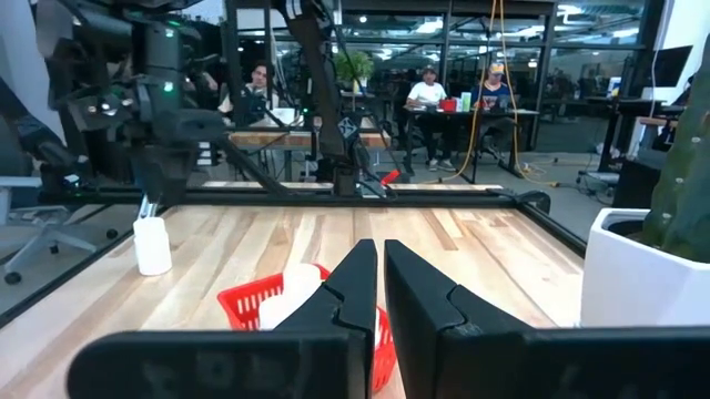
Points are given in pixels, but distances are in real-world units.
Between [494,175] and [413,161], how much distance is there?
922mm

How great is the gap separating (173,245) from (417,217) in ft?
1.430

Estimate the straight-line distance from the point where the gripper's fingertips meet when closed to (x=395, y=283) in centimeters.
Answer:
2.4

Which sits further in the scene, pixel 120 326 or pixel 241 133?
pixel 241 133

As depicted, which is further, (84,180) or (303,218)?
(84,180)

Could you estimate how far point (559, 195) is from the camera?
11.465 feet

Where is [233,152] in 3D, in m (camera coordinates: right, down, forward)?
(-0.237, -0.094, 0.730)

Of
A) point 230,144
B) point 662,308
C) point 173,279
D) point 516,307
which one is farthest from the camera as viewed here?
point 230,144

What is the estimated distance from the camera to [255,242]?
590 mm

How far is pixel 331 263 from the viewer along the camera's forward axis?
1.730 feet

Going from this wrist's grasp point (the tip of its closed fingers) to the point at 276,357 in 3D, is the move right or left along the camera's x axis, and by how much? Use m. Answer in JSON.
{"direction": "left", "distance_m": 0.018}

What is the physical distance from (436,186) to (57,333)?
0.755m

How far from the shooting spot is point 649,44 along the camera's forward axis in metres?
3.721

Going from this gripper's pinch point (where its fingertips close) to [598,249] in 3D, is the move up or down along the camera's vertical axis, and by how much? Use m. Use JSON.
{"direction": "down", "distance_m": 0.026}

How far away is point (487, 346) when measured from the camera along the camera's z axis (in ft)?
0.139

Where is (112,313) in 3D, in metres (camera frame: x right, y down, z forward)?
(-0.269, 0.129, 0.404)

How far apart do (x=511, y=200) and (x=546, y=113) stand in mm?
4556

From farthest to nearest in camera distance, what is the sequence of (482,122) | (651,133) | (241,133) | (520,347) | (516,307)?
(482,122), (651,133), (241,133), (516,307), (520,347)

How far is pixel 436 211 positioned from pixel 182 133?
0.521 metres

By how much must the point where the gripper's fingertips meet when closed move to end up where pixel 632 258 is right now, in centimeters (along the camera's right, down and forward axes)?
(21.1, 2.8, 17.1)

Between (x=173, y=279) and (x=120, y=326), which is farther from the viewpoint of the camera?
(x=173, y=279)

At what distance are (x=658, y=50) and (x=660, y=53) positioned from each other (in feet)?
0.143

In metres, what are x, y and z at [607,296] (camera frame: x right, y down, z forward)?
(0.220, 0.084, 0.307)

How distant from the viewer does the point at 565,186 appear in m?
3.764

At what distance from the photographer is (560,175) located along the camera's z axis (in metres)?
4.102

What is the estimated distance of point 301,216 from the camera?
2.318ft

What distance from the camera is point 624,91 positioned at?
355.9 centimetres
